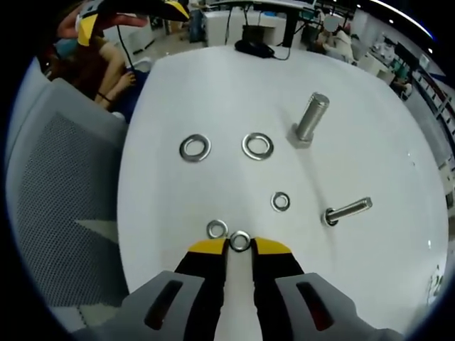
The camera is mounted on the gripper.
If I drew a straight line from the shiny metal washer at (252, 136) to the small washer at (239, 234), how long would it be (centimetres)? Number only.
10.7
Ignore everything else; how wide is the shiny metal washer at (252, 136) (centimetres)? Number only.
3.5
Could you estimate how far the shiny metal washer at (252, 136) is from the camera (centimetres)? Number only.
17.0
